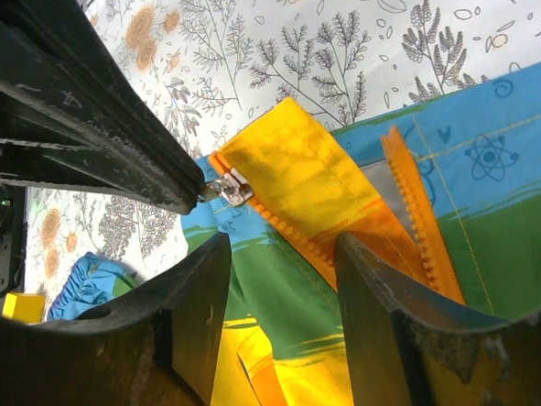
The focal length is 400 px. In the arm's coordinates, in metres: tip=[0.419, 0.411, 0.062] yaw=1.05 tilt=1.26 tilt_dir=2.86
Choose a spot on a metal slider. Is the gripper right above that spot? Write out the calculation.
Metal slider: pixel (232, 186)
Where the gripper would land: (281, 239)
Error right in the image ≈ -0.001 m
Error up in the image ≈ 0.013 m
Image right, in the arm's axes = (cos(yaw), sin(yaw)) = (cos(1.05), sin(1.05)) = (0.498, 0.867)
Image up, in the arm's axes = (-sin(yaw), cos(yaw)) = (-0.867, 0.498)
Move = error right * image right + error up * image up = -0.001 * (0.498, 0.867) + 0.013 * (-0.867, 0.498) = (-0.012, 0.006) m
Target = tip + move = (0.419, 0.411) + (-0.012, 0.006) = (0.407, 0.417) m
Distance to move = sqrt((-0.012)^2 + 0.006^2) = 0.013 m
Lined up (within 0.02 m)? 0.013 < 0.02, so yes
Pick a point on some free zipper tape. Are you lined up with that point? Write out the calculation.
Free zipper tape: pixel (418, 204)
Where the gripper would land: (281, 239)
Error right in the image ≈ 0.040 m
Error up in the image ≈ 0.015 m
Image right, in the arm's axes = (cos(yaw), sin(yaw)) = (cos(1.05), sin(1.05)) = (0.498, 0.867)
Image up, in the arm's axes = (-sin(yaw), cos(yaw)) = (-0.867, 0.498)
Move = error right * image right + error up * image up = 0.040 * (0.498, 0.867) + 0.015 * (-0.867, 0.498) = (0.007, 0.042) m
Target = tip + move = (0.419, 0.411) + (0.007, 0.042) = (0.426, 0.453) m
Distance to move = sqrt(0.007^2 + 0.042^2) = 0.043 m
Lined up (within 0.02 m)? 0.043 >= 0.02, so no
